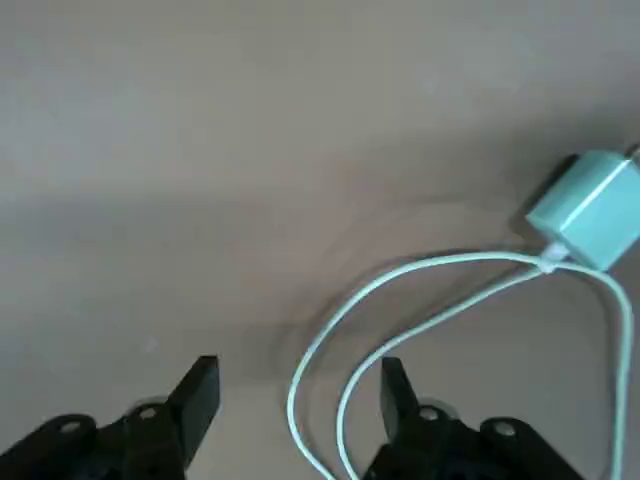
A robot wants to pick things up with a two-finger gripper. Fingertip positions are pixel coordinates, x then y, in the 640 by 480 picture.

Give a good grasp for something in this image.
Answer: [[417, 235], [431, 281]]

